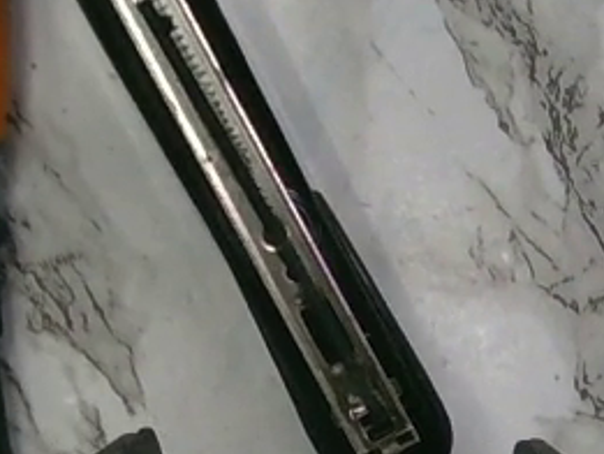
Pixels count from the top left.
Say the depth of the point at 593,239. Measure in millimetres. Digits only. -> 212
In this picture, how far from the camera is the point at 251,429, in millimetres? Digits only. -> 211
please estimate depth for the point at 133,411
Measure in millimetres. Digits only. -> 211
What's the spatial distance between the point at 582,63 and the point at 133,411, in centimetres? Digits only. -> 13.1
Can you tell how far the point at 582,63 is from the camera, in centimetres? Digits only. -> 21.0
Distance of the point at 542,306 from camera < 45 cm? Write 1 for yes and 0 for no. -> 1
